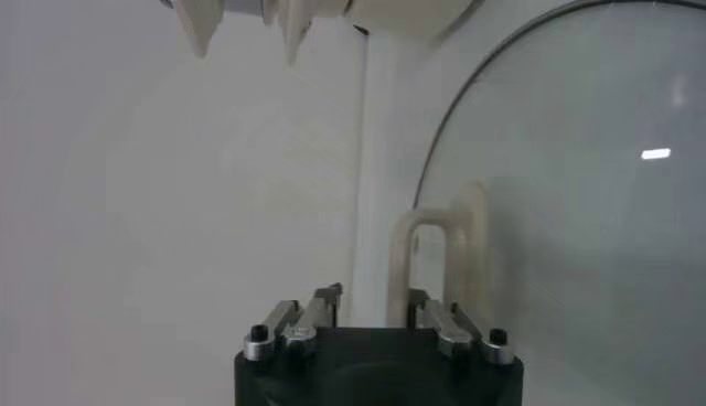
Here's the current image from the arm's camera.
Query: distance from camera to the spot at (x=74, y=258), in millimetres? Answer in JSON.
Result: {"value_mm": 487}
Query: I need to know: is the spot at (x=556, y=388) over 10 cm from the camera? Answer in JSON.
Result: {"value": true}
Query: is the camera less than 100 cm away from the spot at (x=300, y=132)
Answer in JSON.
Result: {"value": true}
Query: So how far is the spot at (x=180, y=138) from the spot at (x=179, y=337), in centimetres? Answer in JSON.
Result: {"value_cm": 28.5}
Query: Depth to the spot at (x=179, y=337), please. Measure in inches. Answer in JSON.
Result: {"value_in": 20.4}
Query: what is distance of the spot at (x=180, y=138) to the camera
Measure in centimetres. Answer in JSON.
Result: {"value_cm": 52.0}
